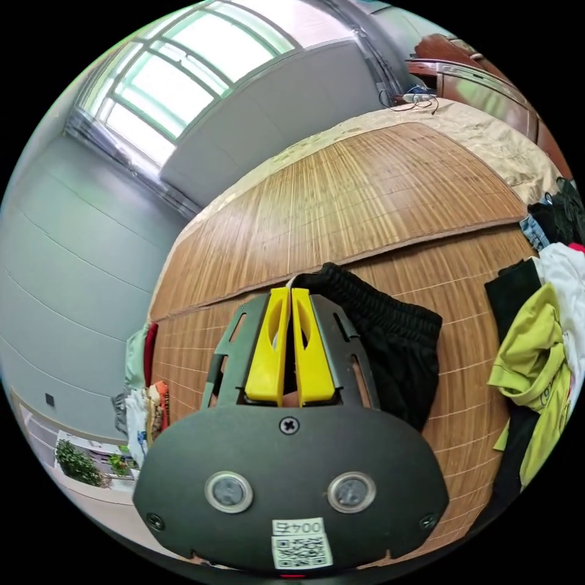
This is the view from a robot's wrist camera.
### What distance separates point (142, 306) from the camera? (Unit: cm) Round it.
140

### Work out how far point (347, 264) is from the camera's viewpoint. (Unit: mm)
315

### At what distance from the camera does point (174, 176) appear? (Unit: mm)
1427

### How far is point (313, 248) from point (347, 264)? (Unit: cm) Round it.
9

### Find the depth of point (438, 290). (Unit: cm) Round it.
21

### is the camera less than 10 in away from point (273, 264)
No.

